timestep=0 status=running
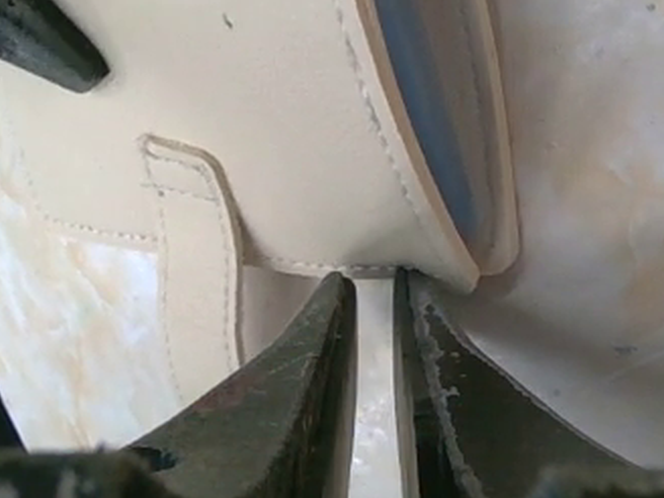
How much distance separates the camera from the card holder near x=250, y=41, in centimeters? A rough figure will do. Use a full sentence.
The range from the camera to the card holder near x=250, y=41 is 12 cm.

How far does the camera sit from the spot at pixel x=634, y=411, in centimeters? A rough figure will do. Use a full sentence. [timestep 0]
The distance from the camera to the spot at pixel x=634, y=411 is 13 cm.

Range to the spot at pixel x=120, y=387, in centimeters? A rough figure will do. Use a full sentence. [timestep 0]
Measured from the camera, the spot at pixel x=120, y=387 is 22 cm away.

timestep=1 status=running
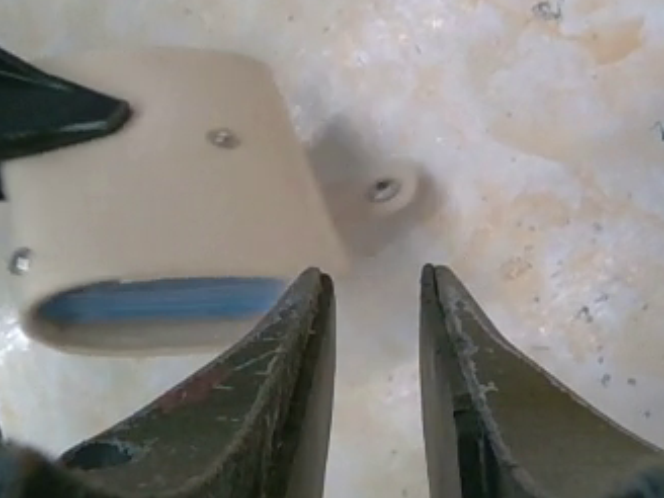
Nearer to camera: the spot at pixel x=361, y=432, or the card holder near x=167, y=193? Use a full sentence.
Out of the spot at pixel x=361, y=432 and the card holder near x=167, y=193, closest to the camera is the card holder near x=167, y=193.

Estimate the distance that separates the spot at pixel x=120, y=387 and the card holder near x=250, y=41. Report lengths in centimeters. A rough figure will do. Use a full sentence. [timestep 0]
The distance from the spot at pixel x=120, y=387 to the card holder near x=250, y=41 is 12 cm.

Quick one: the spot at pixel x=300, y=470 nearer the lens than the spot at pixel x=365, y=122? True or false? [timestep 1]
True

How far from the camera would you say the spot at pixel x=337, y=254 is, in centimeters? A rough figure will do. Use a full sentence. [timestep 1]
The camera is separated from the spot at pixel x=337, y=254 by 24 cm.

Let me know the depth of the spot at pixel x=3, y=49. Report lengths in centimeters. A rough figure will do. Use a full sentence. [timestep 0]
The spot at pixel x=3, y=49 is at a depth of 15 cm.

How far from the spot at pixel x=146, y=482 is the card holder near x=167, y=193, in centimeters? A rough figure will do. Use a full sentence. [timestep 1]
The Euclidean distance from the card holder near x=167, y=193 to the spot at pixel x=146, y=482 measures 17 cm.

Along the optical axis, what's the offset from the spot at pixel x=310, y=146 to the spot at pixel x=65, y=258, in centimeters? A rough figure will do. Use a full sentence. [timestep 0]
From the camera, the spot at pixel x=65, y=258 is more distant than the spot at pixel x=310, y=146 by 9 cm.

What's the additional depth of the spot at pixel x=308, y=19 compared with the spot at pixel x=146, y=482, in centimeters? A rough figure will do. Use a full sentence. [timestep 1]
The difference in camera distance, the spot at pixel x=308, y=19 minus the spot at pixel x=146, y=482, is 26 cm.

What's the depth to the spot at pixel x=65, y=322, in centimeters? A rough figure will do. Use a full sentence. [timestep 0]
The camera sees the spot at pixel x=65, y=322 at a depth of 23 cm.

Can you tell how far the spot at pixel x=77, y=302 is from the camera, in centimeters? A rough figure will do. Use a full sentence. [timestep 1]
Along the camera's viewing axis, the spot at pixel x=77, y=302 is 22 cm out.

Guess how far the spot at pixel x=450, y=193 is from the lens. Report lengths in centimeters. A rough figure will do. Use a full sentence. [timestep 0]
From where the picture was taken, the spot at pixel x=450, y=193 is about 13 cm away.

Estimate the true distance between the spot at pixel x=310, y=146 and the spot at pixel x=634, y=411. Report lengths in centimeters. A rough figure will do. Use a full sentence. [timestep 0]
Going straight from the spot at pixel x=310, y=146 to the spot at pixel x=634, y=411 covers 6 cm.

